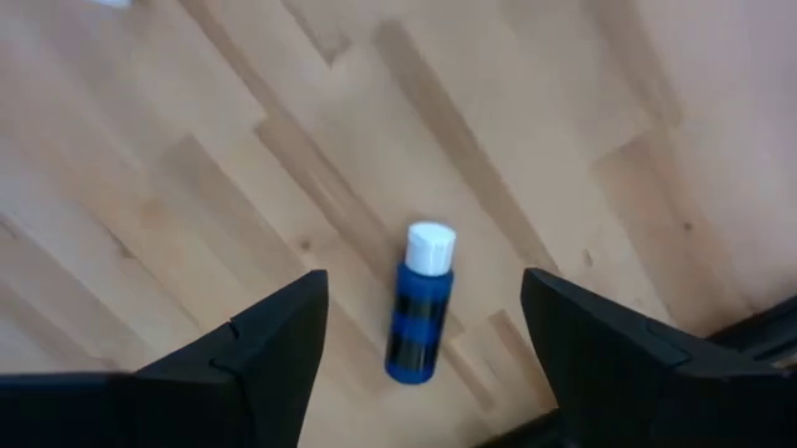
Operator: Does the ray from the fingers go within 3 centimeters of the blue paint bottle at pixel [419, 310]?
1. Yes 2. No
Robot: 2.
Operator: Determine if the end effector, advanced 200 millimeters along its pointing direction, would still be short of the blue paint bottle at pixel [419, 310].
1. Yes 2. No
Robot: 2.
